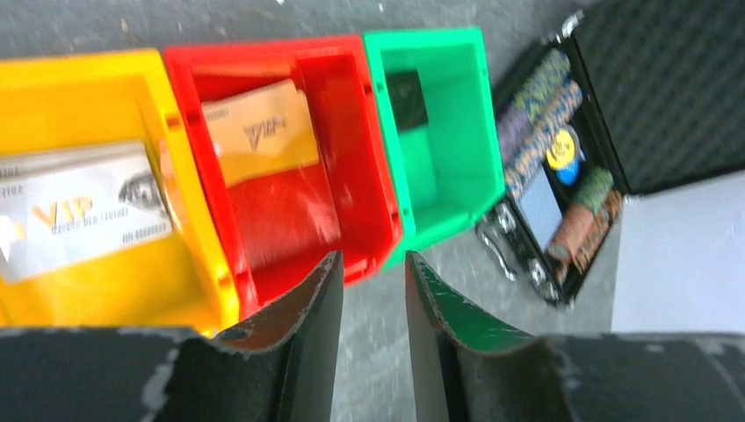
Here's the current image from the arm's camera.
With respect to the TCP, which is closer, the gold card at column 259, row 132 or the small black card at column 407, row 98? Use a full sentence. In the comparison of the gold card at column 259, row 132 and the small black card at column 407, row 98, the gripper's nearest is the gold card.
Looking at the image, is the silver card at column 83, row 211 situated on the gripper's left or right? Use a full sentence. To line up with the silver card at column 83, row 211, the gripper must shift left.
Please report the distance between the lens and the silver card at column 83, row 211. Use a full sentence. The camera sees the silver card at column 83, row 211 at a depth of 222 mm.
